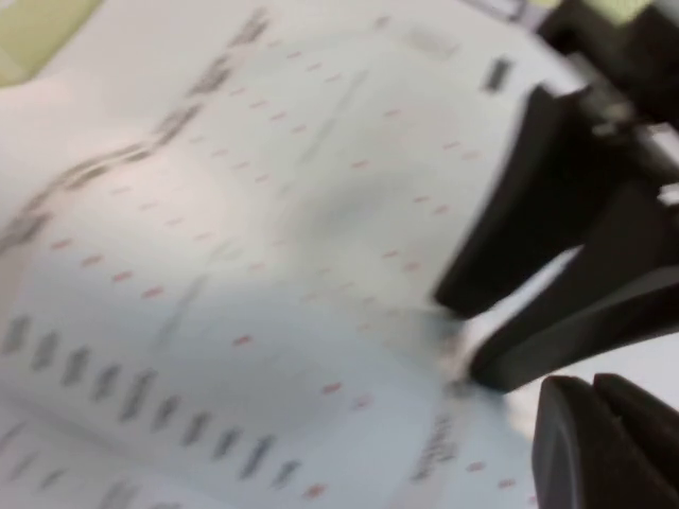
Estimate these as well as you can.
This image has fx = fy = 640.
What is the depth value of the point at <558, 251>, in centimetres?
20.1 cm
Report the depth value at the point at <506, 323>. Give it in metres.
0.178 m
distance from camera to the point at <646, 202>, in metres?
0.147 m
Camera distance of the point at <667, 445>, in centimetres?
8.4 cm
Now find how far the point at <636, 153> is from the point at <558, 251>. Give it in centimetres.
4.1 cm
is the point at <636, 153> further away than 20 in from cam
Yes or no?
no
